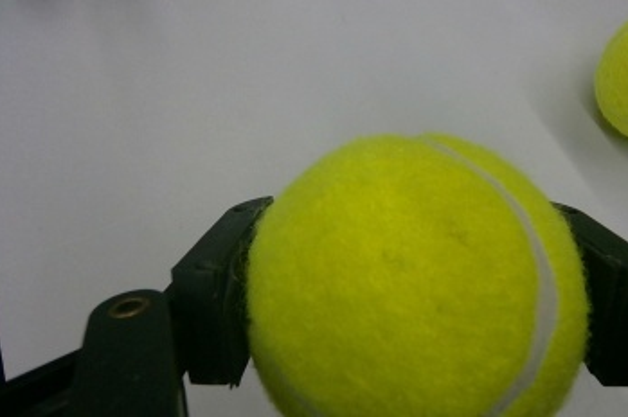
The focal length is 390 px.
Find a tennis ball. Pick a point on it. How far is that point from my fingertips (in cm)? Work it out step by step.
Where the fingertips would meet: at (398, 231), depth: about 11.2 cm
Tennis ball: at (418, 306), depth: about 6.1 cm
Ahead = object depth - fingertip depth = 6.1 - 11.2 = -5.1 cm
Right of the fingertips: about -0.1 cm
Down from the fingertips: about 0.8 cm
Straight-line distance = sqrt(ahead^2 + right^2 + down^2) = sqrt((-5.1)^2 + (-0.1)^2 + 0.8^2) = 5.2 cm
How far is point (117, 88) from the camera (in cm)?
20.0
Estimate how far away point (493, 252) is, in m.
0.065
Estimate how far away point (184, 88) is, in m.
0.202
